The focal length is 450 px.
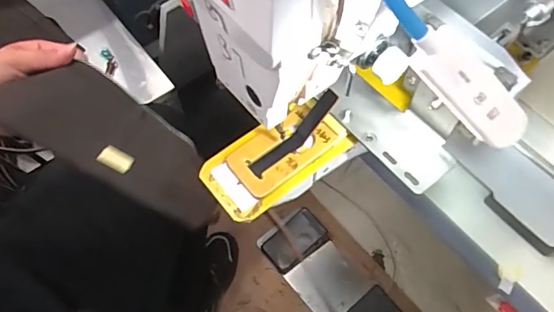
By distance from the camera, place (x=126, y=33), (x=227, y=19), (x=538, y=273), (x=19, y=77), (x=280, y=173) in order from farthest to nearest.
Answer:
1. (x=126, y=33)
2. (x=538, y=273)
3. (x=19, y=77)
4. (x=280, y=173)
5. (x=227, y=19)

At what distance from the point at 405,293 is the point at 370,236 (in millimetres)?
162

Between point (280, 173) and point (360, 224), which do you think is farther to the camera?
point (360, 224)

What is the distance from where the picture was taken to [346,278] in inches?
42.44

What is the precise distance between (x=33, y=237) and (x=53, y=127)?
278mm

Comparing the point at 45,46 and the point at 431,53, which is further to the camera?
the point at 45,46

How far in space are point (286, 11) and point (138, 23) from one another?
103.6 cm

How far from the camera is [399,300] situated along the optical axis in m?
1.060

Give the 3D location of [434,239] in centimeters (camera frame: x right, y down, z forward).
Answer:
(39.8, 21.2, 112.8)

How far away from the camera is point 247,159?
39.8cm

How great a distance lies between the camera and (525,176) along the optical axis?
1.556 ft

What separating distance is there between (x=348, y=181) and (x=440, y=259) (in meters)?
0.302

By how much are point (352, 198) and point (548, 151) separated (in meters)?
0.812

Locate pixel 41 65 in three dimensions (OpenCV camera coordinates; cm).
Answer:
(-23.3, -8.9, 44.1)

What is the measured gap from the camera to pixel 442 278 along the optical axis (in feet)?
3.592

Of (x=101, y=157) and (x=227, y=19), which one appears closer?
(x=227, y=19)

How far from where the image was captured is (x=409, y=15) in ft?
0.657

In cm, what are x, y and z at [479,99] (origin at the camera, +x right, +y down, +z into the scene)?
(10.1, -2.8, 22.2)

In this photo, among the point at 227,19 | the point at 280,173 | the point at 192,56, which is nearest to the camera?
the point at 227,19

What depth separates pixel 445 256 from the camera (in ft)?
3.642

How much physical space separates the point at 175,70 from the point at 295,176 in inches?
33.17

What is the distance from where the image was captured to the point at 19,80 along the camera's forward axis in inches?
16.83

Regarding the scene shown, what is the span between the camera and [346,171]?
1.218 meters
